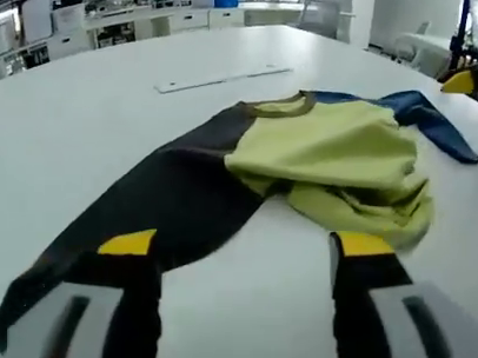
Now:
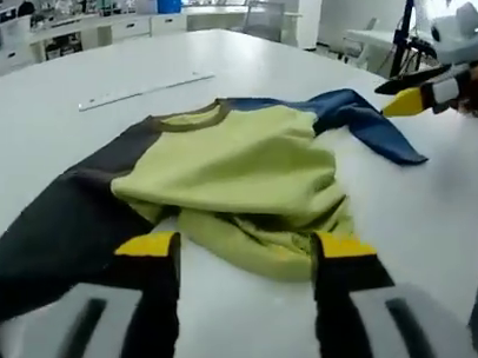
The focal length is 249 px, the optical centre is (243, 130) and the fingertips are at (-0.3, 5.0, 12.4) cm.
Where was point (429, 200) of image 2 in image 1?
out of view
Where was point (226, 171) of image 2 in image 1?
[327, 152]
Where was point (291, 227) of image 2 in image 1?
[387, 203]
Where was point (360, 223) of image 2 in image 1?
[434, 206]
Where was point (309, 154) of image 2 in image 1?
[398, 142]
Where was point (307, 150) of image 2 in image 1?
[397, 138]
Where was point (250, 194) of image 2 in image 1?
[351, 172]
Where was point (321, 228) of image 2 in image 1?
[407, 207]
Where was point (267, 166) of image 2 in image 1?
[364, 149]
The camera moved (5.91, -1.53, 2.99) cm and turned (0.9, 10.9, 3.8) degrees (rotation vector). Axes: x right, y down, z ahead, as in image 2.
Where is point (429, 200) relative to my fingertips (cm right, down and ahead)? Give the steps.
Same point in image 1: out of view, so can't triangulate
Depth by eye ≈ 22.9 cm
Right of the camera ≈ 22.5 cm
Down from the camera ≈ 8.6 cm
From the fingertips = (right, down, depth) - fingertips = (22.5, 8.6, 22.9) - (-0.3, 5.0, 12.4) = (22.8, 3.6, 10.5) cm
Between the fingers? no
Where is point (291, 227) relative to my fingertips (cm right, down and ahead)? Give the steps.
Same point in image 1: (387, 203)
Lens distortion: too large to triangulate
Depth by eye ≈ 18.5 cm
Right of the camera ≈ 3.8 cm
Down from the camera ≈ 7.8 cm
From the fingertips = (right, down, depth) - fingertips = (3.8, 7.8, 18.5) - (-0.3, 5.0, 12.4) = (4.1, 2.8, 6.1) cm
Between the fingers? no
